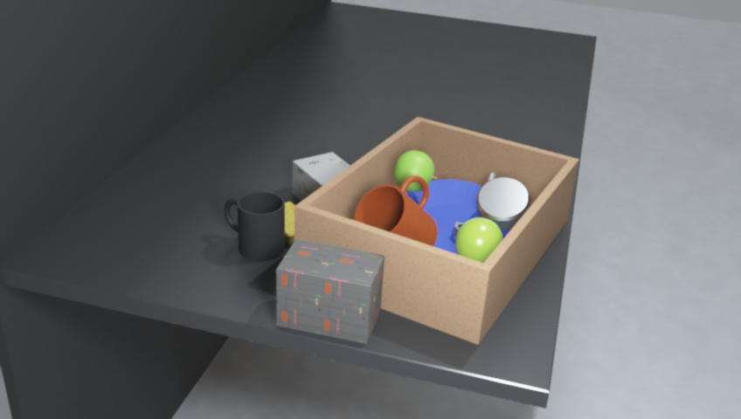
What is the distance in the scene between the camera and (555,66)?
212.9 centimetres

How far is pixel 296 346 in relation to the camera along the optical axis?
1.12 metres

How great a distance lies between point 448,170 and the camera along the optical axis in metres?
1.49

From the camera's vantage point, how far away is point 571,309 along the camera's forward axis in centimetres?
240.9

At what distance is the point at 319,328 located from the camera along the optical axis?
1.11m

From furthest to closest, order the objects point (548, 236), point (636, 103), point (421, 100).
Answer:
point (636, 103) > point (421, 100) > point (548, 236)

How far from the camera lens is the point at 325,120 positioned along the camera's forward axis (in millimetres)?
1750

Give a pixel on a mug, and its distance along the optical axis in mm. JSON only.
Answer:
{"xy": [390, 211], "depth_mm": 1264}

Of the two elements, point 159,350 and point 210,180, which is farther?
point 159,350

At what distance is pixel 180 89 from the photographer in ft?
5.51

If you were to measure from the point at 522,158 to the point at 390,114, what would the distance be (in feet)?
1.52

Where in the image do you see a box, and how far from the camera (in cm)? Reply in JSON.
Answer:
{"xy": [329, 291], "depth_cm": 107.7}

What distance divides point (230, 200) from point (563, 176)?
1.730 feet

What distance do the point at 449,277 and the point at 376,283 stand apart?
0.321 feet

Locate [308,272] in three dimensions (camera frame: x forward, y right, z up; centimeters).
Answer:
(107.7, -8.1, -8.3)

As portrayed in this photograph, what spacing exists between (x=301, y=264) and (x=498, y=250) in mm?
264

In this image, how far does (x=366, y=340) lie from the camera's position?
1.10 metres

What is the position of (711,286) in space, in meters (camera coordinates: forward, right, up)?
(2.553, 1.060, -0.240)

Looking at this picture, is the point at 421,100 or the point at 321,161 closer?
the point at 321,161
